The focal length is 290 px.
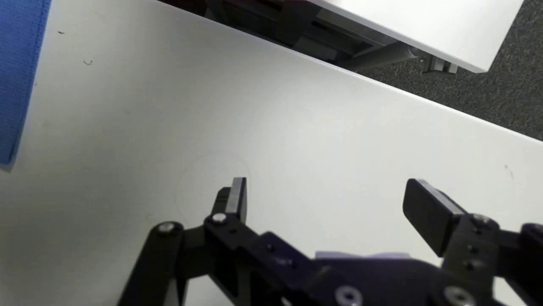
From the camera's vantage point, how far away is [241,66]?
0.30m

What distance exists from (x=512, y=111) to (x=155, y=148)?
157.5cm

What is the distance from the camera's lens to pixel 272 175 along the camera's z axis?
0.33 m

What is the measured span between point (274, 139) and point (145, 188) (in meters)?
0.15

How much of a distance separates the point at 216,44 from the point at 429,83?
1.24 metres

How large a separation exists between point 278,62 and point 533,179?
0.32m

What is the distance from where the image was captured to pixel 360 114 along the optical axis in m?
0.32

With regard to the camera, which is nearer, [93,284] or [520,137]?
[520,137]

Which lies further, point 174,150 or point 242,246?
point 174,150

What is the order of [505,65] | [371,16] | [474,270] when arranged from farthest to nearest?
[505,65], [371,16], [474,270]

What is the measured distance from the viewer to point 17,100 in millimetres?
305

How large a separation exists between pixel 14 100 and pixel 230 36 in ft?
0.78

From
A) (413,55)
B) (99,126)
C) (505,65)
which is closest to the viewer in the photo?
(99,126)

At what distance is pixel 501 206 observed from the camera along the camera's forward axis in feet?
1.11

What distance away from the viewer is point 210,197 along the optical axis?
328mm

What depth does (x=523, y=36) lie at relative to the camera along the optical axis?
1.24m

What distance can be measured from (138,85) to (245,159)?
0.449 ft

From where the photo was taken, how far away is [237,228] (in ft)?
0.35

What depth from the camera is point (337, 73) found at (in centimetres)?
30.7

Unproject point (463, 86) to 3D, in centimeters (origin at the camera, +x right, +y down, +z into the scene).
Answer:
(85.4, -28.6, 126.6)

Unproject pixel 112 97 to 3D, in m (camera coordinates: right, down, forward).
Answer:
(-0.163, -0.058, 0.307)

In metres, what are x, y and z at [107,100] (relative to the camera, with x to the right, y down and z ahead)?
(-0.168, -0.055, 0.307)
